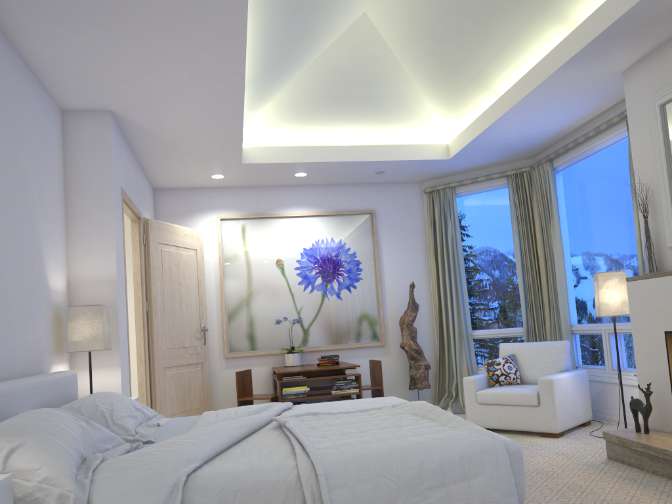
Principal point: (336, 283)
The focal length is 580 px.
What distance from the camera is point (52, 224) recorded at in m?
3.47

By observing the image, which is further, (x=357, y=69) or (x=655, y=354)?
(x=357, y=69)

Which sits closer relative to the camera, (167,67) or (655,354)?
(167,67)

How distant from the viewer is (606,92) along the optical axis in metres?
4.21

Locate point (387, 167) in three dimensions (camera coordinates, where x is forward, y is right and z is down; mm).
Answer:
(5751, 510, -1150)

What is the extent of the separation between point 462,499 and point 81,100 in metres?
3.30

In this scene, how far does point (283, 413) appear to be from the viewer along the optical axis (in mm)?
2915

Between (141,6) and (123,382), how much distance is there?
2290 millimetres

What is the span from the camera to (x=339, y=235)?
6229 millimetres

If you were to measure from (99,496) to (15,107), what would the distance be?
2.20 m

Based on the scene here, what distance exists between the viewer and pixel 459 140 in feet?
17.7

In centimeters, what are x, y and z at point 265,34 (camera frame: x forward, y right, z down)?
(381, -46, -163)

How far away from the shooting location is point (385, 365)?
6.19m

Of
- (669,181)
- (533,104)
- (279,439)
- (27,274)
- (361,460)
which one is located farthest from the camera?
(533,104)

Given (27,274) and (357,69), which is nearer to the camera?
(27,274)

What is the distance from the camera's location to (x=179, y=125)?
4255mm

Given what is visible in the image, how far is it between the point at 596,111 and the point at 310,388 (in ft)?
11.9

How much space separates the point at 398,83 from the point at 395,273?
6.66 feet

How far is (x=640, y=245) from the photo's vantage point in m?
4.25

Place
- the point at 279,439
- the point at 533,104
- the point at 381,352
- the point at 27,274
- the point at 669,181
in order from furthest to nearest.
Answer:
the point at 381,352 > the point at 533,104 > the point at 669,181 > the point at 27,274 > the point at 279,439

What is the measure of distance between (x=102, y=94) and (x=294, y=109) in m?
1.94

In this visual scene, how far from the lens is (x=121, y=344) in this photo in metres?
3.81

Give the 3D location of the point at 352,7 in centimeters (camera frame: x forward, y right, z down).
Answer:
(433, 12, -206)
